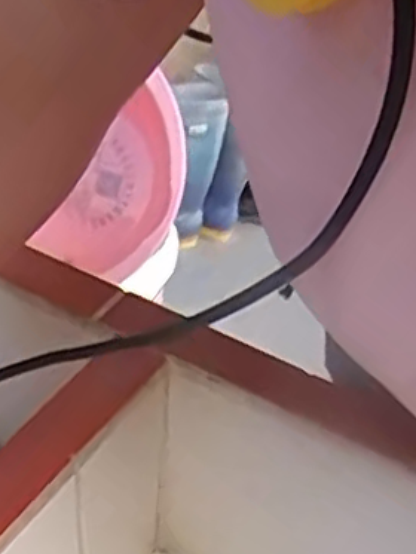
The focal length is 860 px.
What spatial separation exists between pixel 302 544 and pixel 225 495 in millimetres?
65

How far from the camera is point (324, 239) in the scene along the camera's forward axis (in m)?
0.240

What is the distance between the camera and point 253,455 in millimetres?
609

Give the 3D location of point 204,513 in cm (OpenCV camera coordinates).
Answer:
(-0.3, 16.6, 59.1)

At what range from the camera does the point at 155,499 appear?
586 mm

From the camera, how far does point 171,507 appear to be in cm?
58.9

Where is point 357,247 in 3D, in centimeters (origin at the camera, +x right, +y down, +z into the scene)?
(4.3, -0.8, 25.2)

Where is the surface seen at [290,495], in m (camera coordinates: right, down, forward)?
(0.059, 0.155, 0.595)

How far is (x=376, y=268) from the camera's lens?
25.1cm

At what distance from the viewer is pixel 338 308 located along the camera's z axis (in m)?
0.263

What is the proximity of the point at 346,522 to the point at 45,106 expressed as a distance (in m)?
0.376

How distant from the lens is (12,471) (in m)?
0.398

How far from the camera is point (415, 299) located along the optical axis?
0.247 m

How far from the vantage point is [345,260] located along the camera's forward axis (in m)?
0.255
